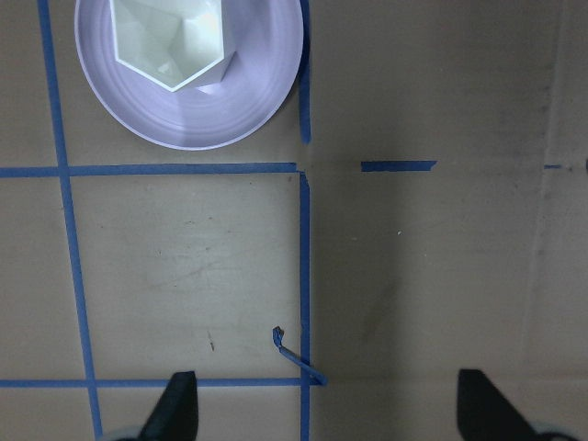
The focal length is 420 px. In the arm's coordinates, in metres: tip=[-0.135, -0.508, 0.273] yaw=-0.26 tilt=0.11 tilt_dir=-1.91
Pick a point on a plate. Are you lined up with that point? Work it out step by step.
Plate: at (215, 115)
Where the gripper would land: (311, 219)
Gap right in the picture ≈ -0.091 m
Gap up in the picture ≈ 0.103 m
Picture right, in the arm's axes = (cos(yaw), sin(yaw)) = (cos(-0.26), sin(-0.26)) = (0.966, -0.257)
Picture up, in the arm's axes = (-sin(yaw), cos(yaw)) = (0.257, 0.966)
Move = gap right · picture right + gap up · picture up = -0.091 · (0.966, -0.257) + 0.103 · (0.257, 0.966) = (-0.061, 0.123) m
New position = tip + move = (-0.135, -0.508) + (-0.061, 0.123) = (-0.196, -0.385) m
Length of the move = √((-0.061)² + 0.123²) = 0.137 m
Lined up (within 0.02 m)? 0.137 ≥ 0.02, so no
